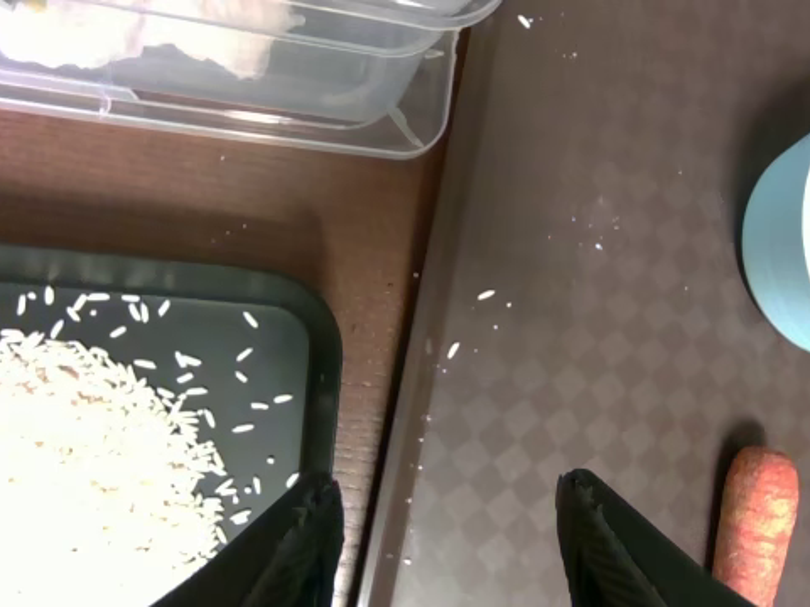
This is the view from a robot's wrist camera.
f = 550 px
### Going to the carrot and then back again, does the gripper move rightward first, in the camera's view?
yes

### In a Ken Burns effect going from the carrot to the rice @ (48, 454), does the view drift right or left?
left

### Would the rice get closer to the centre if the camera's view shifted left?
yes

